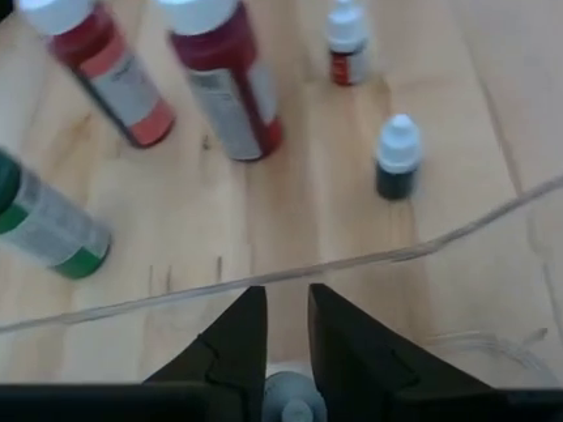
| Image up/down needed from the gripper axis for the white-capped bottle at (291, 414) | down |
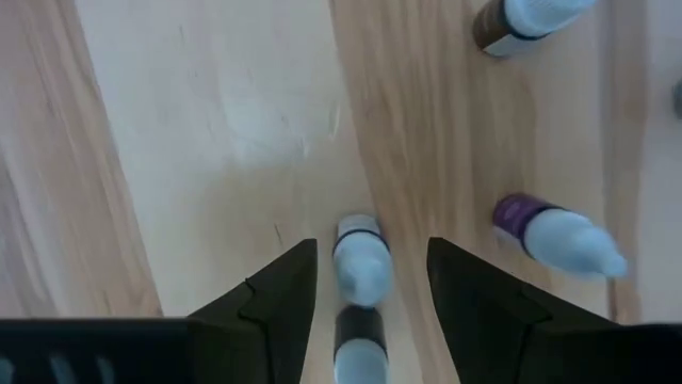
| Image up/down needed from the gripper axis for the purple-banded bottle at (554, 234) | up |
